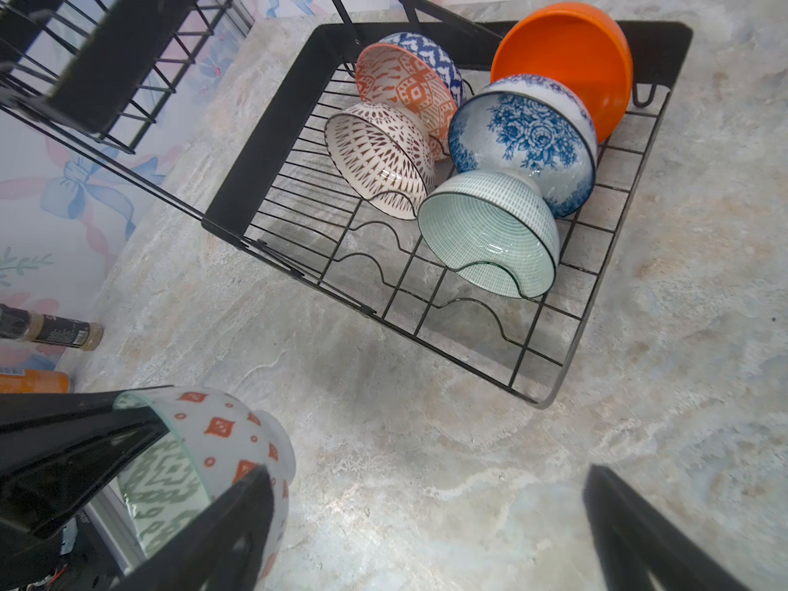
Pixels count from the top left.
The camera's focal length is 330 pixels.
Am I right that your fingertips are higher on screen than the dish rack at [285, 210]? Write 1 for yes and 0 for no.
0
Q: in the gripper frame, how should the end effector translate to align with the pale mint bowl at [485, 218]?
right 2.0 inches and up 0.6 inches
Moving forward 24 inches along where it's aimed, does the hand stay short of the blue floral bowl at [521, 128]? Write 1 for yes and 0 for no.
0
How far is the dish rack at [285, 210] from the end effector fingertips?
16.6 inches
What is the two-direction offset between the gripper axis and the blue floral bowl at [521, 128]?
right 3.3 inches and up 3.2 inches
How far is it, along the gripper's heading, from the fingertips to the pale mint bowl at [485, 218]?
8.8 inches
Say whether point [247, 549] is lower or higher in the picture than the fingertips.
lower
